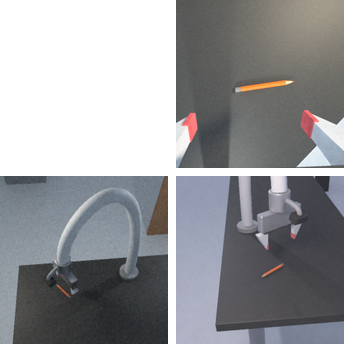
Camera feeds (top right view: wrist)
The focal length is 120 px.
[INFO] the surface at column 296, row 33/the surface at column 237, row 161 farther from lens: The surface at column 237, row 161
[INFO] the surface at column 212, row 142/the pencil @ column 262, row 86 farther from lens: The surface at column 212, row 142
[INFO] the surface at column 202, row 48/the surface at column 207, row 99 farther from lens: The surface at column 207, row 99
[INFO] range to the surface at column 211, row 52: 0.18 m
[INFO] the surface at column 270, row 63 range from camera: 0.20 m
